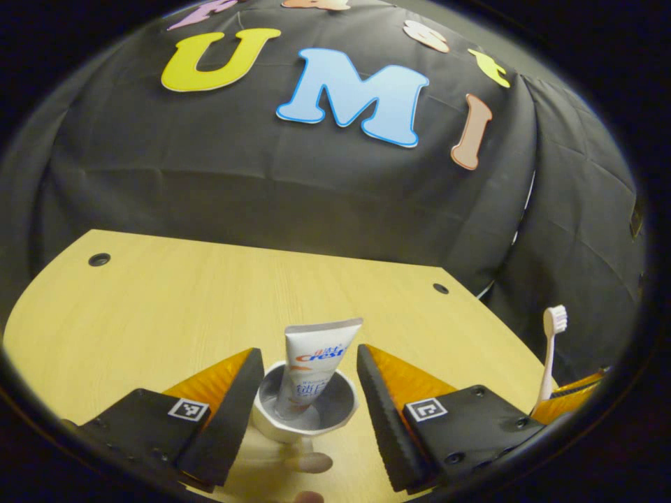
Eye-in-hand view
So how far away from us is point (171, 277) in this picture?
The depth is 32.6 cm.
So how far away from us is the wooden table at (145, 314) in this picture?
The depth is 22.8 cm.
So how far away from us is point (258, 148) in this picture?
The depth is 45.1 cm.
So how far away from us is the white toothpaste tube at (313, 363) in this picture?
The depth is 11.9 cm.
So how far away from us is point (270, 196) in this picture?
The depth is 51.4 cm.
So how far away from us is point (274, 371) in this picture?
The depth is 15.6 cm.
